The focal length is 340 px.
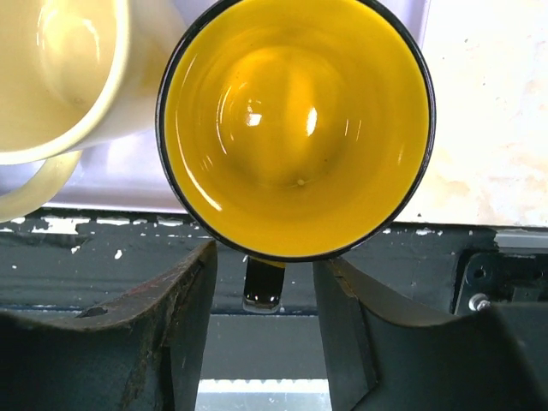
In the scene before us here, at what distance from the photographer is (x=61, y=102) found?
16.7 centimetres

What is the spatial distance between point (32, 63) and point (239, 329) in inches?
7.29

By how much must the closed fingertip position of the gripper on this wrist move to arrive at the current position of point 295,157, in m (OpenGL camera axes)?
(0.015, 0.047, -0.025)

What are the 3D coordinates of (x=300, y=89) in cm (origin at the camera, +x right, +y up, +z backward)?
(1.3, 5.7, -16.2)

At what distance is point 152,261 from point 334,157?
127 mm

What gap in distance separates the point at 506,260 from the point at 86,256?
26.6 cm

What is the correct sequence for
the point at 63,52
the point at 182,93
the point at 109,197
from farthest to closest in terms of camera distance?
the point at 109,197, the point at 63,52, the point at 182,93

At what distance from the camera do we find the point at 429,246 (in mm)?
214

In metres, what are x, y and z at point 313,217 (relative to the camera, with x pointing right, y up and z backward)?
(0.017, -0.004, -0.140)

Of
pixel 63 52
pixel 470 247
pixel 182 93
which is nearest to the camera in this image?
pixel 182 93

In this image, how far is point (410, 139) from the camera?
11.5 cm

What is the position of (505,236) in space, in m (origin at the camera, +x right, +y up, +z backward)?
(0.150, -0.019, -0.215)

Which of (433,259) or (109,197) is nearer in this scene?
(109,197)

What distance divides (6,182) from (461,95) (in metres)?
0.264

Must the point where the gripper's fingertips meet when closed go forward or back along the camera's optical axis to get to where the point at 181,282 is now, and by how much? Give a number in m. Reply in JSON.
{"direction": "back", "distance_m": 0.051}

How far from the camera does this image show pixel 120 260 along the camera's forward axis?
0.677 ft

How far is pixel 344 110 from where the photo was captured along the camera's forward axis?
0.154 metres

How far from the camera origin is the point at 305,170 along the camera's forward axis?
0.569 feet

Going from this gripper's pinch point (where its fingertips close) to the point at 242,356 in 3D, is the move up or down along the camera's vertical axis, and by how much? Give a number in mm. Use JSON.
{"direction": "down", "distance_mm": 81}

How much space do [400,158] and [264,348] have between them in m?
0.164

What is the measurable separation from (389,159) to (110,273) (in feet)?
0.581

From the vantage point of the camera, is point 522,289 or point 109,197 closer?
point 109,197

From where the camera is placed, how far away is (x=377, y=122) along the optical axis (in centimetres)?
13.3

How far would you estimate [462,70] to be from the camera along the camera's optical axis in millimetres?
185

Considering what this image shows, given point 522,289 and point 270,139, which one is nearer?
point 270,139

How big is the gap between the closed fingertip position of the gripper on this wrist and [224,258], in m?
0.067

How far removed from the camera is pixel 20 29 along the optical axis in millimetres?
145
